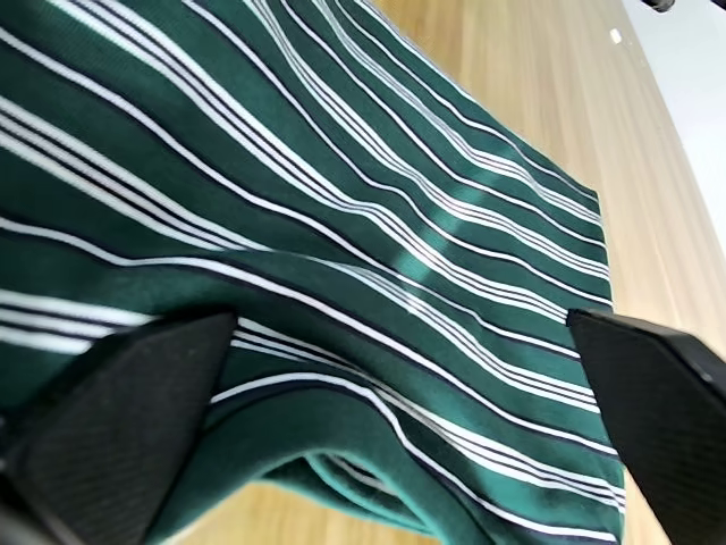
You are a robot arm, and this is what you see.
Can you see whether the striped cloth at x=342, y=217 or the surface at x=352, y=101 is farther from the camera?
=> The surface at x=352, y=101.
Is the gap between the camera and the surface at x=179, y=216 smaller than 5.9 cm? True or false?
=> False.
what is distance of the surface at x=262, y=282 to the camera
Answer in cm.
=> 9.2 cm.
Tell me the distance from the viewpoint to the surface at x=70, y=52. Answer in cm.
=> 9.4 cm.
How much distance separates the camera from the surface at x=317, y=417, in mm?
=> 83 mm.
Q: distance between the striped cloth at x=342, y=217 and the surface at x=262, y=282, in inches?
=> 2.7 in.
